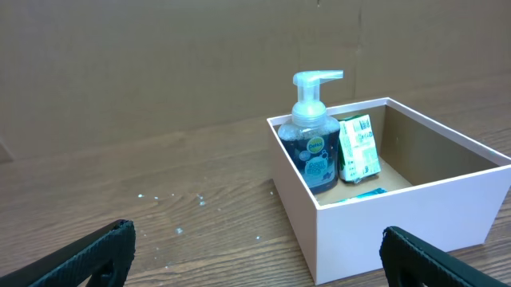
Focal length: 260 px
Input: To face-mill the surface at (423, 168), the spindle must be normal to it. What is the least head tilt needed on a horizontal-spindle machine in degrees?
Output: 1°.
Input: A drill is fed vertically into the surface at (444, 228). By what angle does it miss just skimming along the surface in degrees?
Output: 1°.
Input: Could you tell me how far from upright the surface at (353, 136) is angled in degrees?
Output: 24°.
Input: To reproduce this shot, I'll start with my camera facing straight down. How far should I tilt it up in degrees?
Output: 61°.
